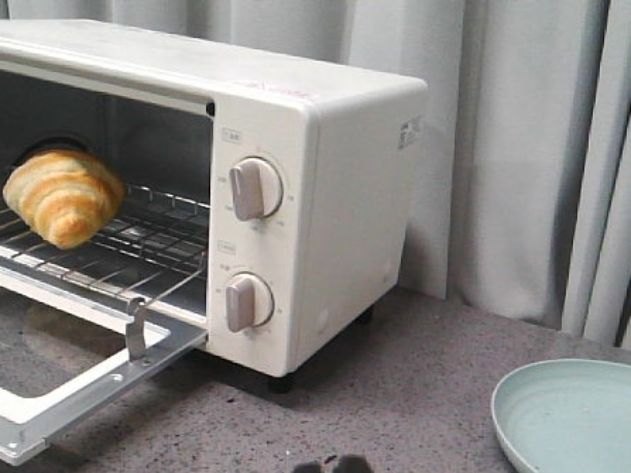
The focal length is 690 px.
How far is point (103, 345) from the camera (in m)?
0.531
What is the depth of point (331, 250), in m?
0.466
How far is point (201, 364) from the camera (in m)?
0.522
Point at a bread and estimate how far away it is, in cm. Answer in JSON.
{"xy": [67, 194], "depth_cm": 49.1}
